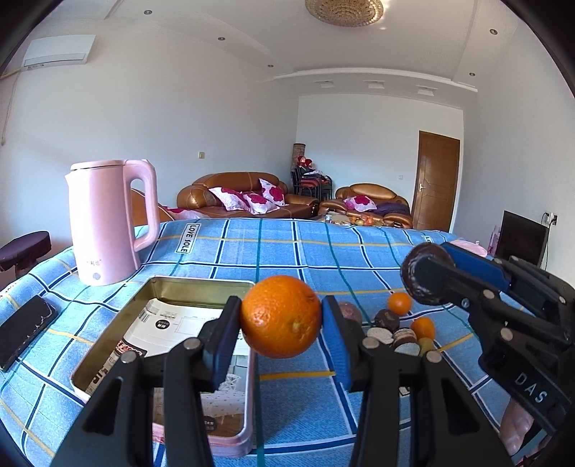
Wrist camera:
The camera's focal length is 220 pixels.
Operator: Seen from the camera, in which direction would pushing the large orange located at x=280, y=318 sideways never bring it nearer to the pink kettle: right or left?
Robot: right
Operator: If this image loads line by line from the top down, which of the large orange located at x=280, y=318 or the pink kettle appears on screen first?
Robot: the pink kettle
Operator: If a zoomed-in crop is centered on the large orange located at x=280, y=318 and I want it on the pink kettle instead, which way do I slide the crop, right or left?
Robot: left
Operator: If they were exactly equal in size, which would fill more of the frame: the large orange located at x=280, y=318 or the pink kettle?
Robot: the large orange
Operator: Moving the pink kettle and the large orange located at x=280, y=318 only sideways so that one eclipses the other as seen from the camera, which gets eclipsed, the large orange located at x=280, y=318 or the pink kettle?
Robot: the pink kettle
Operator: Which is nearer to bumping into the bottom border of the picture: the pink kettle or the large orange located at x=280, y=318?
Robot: the large orange
